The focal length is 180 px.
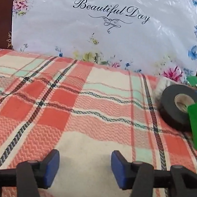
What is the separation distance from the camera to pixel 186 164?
0.553ft

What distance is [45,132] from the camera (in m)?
0.17

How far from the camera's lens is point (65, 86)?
0.26 m

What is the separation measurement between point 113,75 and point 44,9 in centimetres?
21.9

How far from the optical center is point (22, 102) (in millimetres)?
207

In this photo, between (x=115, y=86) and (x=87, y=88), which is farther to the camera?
(x=115, y=86)

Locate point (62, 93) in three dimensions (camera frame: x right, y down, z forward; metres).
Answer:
(-0.048, -0.007, 0.242)

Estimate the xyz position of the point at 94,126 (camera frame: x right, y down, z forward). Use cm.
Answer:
(-0.4, 3.1, 19.6)

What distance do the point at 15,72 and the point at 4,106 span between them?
10.1 cm

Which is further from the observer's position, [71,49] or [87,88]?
[71,49]

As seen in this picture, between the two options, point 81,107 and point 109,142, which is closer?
point 109,142

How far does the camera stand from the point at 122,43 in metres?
0.39

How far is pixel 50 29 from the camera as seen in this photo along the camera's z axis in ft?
1.27

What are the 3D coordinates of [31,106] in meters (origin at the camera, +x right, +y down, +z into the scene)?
(-0.078, 0.009, 0.205)

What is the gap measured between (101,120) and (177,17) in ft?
1.01

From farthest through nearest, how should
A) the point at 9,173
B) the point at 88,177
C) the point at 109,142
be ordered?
1. the point at 109,142
2. the point at 88,177
3. the point at 9,173

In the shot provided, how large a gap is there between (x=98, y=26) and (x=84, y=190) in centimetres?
33.9

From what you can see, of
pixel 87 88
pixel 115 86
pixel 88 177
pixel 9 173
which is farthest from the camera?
pixel 115 86

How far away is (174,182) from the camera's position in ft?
0.24

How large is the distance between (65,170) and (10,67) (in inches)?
8.92

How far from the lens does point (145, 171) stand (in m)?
0.09

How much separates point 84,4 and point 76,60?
0.13m

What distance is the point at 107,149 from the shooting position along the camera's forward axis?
0.17 m
